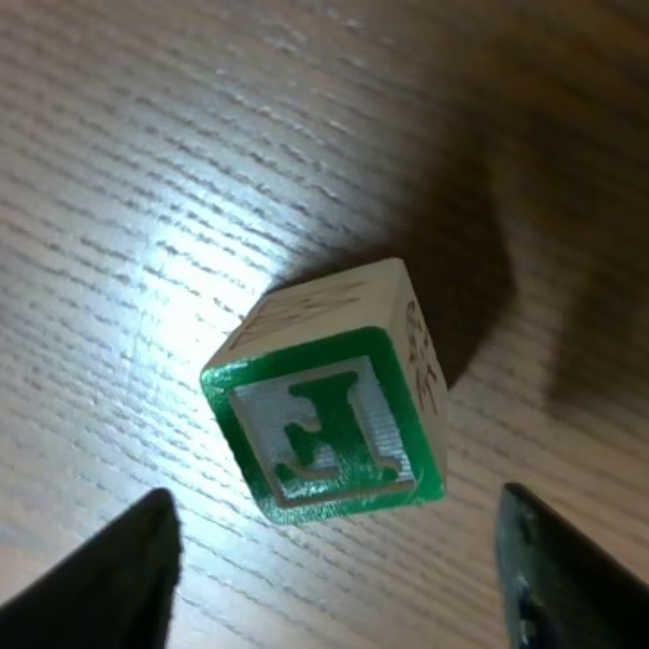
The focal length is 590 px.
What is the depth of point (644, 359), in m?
0.103
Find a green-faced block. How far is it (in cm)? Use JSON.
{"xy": [325, 390], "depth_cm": 8.2}
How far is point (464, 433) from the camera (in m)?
0.116
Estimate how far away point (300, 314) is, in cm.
9.3
